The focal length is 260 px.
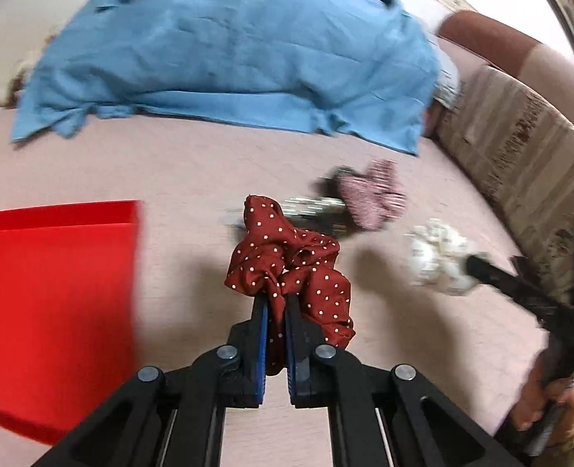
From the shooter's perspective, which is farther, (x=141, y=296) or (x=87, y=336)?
(x=141, y=296)

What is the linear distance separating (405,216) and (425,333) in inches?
7.55

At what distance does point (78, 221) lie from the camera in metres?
0.21

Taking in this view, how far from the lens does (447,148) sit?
62.8 cm

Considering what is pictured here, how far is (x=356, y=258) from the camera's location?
0.978 ft

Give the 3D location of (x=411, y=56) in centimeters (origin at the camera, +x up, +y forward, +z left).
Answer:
(41.8, 44.8, -30.0)

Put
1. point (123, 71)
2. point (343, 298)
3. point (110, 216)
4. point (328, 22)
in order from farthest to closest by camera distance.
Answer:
point (328, 22), point (123, 71), point (110, 216), point (343, 298)

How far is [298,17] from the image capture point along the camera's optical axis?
14.17 inches

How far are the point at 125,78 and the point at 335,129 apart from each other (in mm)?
435

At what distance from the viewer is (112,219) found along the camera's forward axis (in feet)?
0.76

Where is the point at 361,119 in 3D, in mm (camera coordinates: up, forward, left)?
(264, 534, -175)

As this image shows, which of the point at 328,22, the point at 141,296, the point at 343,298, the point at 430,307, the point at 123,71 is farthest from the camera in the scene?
the point at 328,22

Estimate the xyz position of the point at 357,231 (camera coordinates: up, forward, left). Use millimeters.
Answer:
(3, 327, -92)

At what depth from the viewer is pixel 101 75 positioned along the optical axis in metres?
0.32

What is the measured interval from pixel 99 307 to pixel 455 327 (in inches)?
15.62

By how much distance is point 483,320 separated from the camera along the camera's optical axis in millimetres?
273

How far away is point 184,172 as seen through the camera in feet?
1.05

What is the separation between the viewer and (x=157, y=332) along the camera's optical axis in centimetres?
18.8

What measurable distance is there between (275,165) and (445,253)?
26.3 cm

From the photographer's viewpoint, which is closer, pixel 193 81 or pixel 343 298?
pixel 343 298

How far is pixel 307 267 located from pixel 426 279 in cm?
14.8

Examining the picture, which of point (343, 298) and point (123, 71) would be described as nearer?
point (343, 298)

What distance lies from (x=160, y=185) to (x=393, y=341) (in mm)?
328
